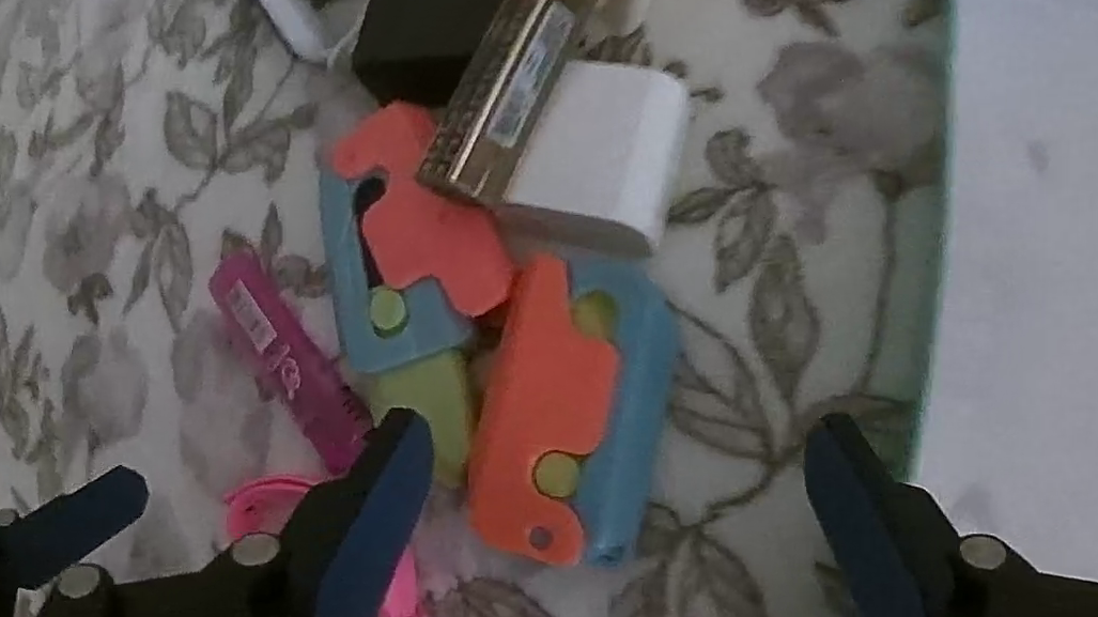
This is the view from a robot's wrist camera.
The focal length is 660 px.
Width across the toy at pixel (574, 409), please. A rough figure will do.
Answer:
4 cm
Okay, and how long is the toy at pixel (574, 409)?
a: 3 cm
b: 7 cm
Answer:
b: 7 cm
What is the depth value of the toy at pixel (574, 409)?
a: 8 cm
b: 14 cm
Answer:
b: 14 cm
